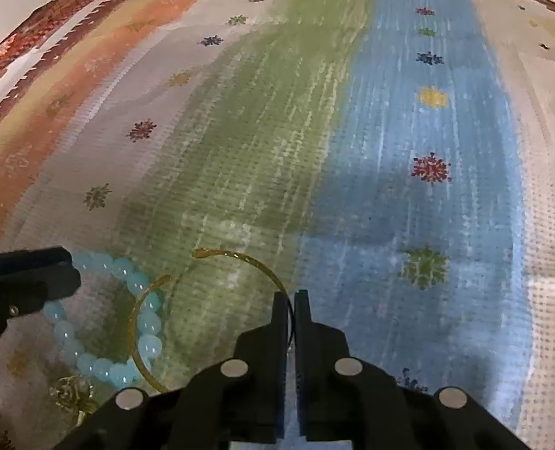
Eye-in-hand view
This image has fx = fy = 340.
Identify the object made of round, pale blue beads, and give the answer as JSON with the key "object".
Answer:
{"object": "beaded bracelet"}
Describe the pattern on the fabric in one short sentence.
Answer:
The fabric has broad coloured stripes with small scattered flower-like motifs.
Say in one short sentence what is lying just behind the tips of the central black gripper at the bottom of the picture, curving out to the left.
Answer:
It is a thin, gold-coloured open ring that looks like a bangle.
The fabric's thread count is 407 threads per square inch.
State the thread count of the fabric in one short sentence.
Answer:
The fabric's thread count is 407 threads per square inch.
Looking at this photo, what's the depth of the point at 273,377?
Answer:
7.7cm.
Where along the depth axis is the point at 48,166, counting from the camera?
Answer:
21.9cm.
